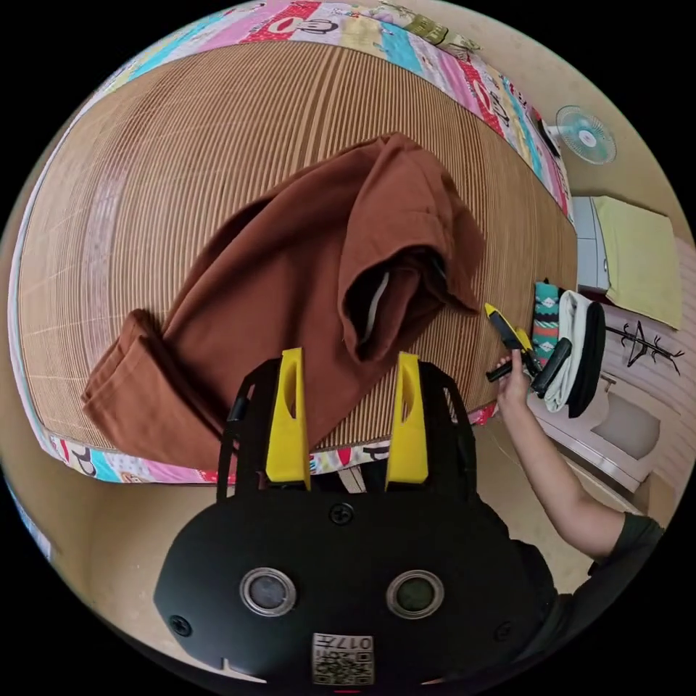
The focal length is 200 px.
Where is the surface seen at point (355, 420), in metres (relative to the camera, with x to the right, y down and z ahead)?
(0.009, 0.111, 0.339)

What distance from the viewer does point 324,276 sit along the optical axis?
24.1cm

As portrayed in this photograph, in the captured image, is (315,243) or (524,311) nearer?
(315,243)

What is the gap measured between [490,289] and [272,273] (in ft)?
1.433

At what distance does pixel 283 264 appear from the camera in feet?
0.714

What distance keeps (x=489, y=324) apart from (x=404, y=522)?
19.53 inches

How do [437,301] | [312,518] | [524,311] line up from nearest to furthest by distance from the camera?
[312,518]
[437,301]
[524,311]

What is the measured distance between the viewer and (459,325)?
374 millimetres

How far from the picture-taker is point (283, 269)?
8.63 inches

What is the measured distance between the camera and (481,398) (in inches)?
19.05

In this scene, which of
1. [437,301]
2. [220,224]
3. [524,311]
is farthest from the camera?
[524,311]

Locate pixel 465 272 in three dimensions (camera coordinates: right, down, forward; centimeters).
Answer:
(20.9, -14.9, 31.7)

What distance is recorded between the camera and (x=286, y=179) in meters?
0.185

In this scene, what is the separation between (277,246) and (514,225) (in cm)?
56.9

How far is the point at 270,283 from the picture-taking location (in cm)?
21.6

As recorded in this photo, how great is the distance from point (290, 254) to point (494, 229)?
0.442 meters

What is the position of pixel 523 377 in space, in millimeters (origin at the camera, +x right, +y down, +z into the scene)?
(392, 49, 361)

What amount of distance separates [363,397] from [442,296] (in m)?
0.196

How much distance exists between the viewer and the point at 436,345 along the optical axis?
1.191 ft

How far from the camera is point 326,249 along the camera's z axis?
233 millimetres

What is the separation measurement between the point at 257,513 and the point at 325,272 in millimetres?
245

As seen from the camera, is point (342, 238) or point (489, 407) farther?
point (489, 407)
